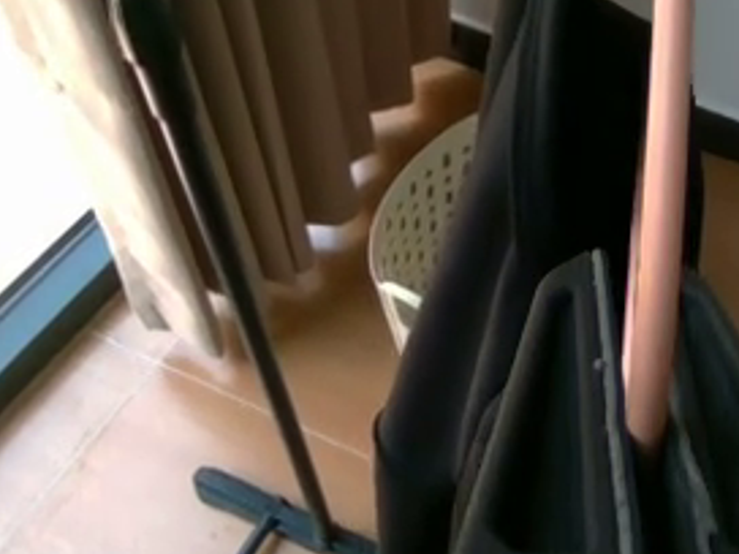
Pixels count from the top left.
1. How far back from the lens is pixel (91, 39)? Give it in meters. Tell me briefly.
It's roughly 0.93m from the lens.
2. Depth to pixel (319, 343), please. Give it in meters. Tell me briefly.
It's about 1.41m away.
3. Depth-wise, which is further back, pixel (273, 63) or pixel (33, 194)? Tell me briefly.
That's pixel (33, 194).
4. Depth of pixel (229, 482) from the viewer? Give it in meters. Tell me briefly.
The depth is 1.24m.
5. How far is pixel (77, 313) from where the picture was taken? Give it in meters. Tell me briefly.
Maybe 1.47m.
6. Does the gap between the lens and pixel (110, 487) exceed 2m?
no
